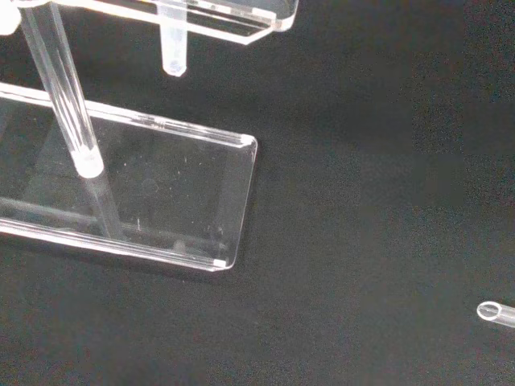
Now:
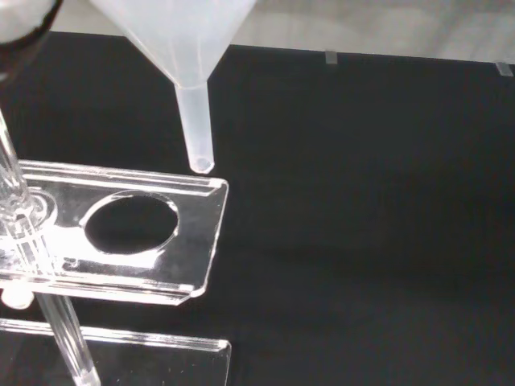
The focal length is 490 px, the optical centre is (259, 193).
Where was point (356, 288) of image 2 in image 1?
[406, 96]
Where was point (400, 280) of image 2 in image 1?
[457, 93]
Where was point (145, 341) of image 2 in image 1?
[155, 125]
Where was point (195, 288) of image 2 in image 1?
[279, 16]
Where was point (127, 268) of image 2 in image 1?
out of view
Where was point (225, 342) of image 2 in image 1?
[250, 138]
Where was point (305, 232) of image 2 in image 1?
[351, 24]
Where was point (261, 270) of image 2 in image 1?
[295, 63]
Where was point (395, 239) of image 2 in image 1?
[458, 45]
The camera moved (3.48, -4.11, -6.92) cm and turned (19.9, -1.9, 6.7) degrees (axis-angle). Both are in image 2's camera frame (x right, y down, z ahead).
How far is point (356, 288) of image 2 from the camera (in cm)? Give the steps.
Match in image 1: (406, 96)
Lens distortion: small
Corrected for the turn = (406, 96) rotated by (-19.9, 1.9, -6.7) degrees = (420, 250)
Disparity in x = 420 - 356 = 64 px
Pixels from centre = 420 - 259 = 161 px
Depth = (focal length · move right - pixels from centre · move ahead) / disparity = (490 · 3.48 - 161 · (-6.92)) / 64 = (1705.2 - (-1114.12)) / 64 = 2819.32 / 64 = 44.1 cm
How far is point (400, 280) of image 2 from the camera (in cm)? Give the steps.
Match in image 1: (457, 93)
Lens distortion: small
Corrected for the turn = (457, 93) rotated by (-19.9, 1.9, -6.7) degrees = (469, 241)
Disparity in x = 469 - 400 = 69 px
Pixels from centre = 469 - 259 = 210 px
Depth = (focal length · move right - pixels from centre · move ahead) / disparity = (490 · 3.48 - 210 · (-6.92)) / 69 = (1705.2 - (-1453.2)) / 69 = 3158.4 / 69 = 45.8 cm
